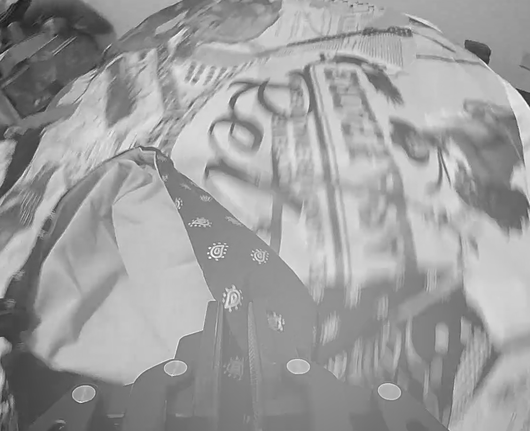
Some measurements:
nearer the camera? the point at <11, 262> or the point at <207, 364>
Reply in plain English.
Between the point at <11, 262> and the point at <207, 364>, the one more in the foreground is the point at <207, 364>.
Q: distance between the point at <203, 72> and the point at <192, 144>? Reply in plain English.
The estimated distance from the point at <192, 144> to the point at <203, 72> is 0.246 m.
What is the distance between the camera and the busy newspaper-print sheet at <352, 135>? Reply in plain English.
The depth of the busy newspaper-print sheet at <352, 135> is 0.233 m.
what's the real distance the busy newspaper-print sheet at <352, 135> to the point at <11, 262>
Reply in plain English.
The distance of the busy newspaper-print sheet at <352, 135> from the point at <11, 262> is about 0.434 m.
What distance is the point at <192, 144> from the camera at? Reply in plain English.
The camera is separated from the point at <192, 144> by 0.260 m.
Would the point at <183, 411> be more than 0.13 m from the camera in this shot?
no
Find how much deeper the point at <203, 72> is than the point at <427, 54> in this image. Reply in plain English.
The depth offset of the point at <203, 72> relative to the point at <427, 54> is 0.115 m.
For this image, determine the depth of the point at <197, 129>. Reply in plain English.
From the viewpoint of this photo, the point at <197, 129> is 0.268 m away.
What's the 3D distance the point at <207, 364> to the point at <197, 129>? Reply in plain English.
The vector from the point at <207, 364> to the point at <197, 129> has a length of 0.231 m.
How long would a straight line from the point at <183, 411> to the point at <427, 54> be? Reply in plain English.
A straight line from the point at <183, 411> to the point at <427, 54> would be 0.450 m long.
